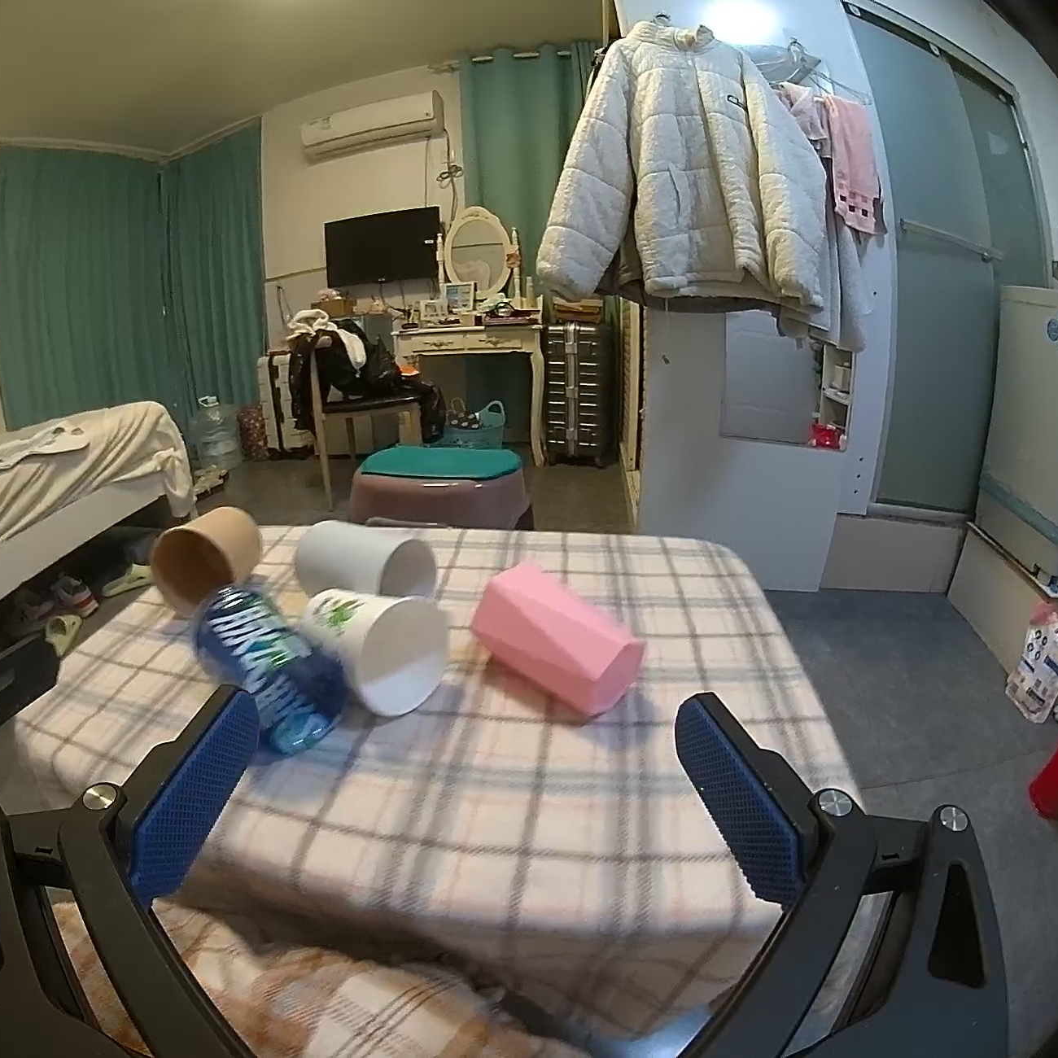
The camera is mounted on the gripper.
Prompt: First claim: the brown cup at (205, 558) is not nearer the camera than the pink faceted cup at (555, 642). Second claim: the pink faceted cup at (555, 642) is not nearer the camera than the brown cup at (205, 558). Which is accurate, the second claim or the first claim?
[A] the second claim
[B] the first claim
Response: B

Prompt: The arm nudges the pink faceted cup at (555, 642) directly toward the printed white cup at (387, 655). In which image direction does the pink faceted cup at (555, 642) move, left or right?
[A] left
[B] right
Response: A

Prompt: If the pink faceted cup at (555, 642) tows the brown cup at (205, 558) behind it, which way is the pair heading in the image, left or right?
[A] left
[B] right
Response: B

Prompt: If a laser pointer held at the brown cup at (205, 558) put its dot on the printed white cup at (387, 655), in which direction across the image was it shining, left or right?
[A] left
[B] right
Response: B

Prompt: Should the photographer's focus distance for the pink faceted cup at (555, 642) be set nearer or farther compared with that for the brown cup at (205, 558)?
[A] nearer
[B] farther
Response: A

